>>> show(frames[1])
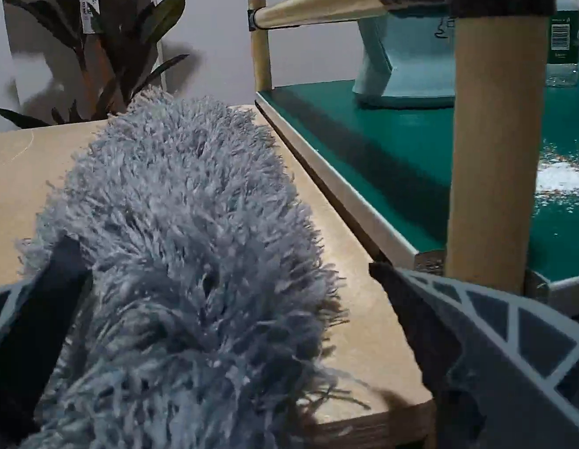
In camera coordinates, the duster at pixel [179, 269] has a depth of 14 cm.
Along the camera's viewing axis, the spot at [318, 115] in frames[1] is 45 cm out.
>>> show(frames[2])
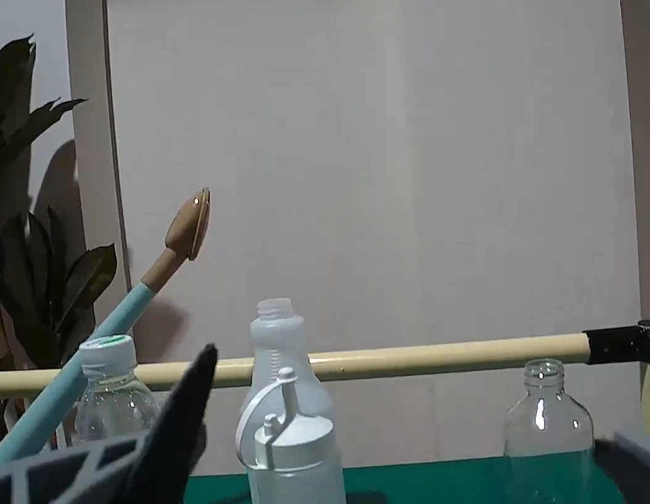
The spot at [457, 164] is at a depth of 135 cm.
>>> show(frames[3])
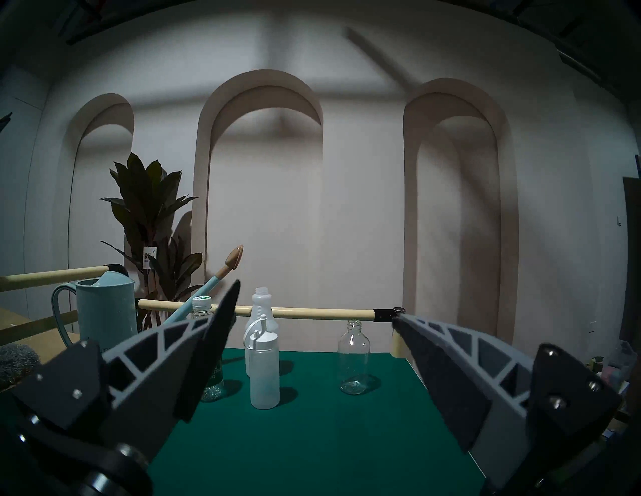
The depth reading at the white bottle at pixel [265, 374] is 39 cm.
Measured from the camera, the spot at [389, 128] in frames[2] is 155 cm away.
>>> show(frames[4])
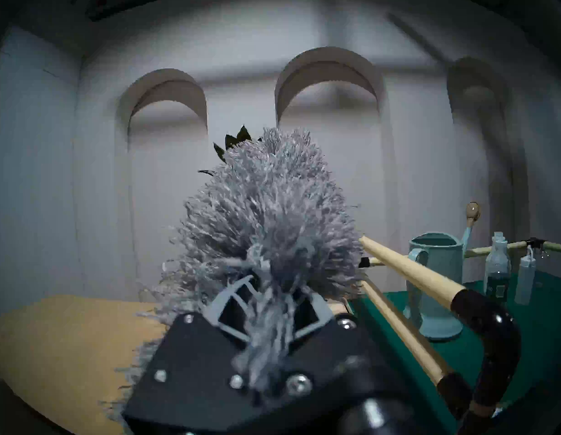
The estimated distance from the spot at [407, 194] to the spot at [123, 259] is 218 cm.
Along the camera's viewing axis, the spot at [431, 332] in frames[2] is 139 cm out.
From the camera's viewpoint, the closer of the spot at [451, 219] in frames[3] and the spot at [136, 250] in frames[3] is the spot at [136, 250] in frames[3].
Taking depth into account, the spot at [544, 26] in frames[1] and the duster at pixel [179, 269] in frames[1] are 13 cm apart.
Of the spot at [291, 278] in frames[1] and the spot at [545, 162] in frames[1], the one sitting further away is the spot at [545, 162] in frames[1].
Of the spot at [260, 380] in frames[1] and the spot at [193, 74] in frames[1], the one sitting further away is the spot at [193, 74] in frames[1].
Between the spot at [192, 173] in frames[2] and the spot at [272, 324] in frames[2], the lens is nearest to the spot at [272, 324] in frames[2].
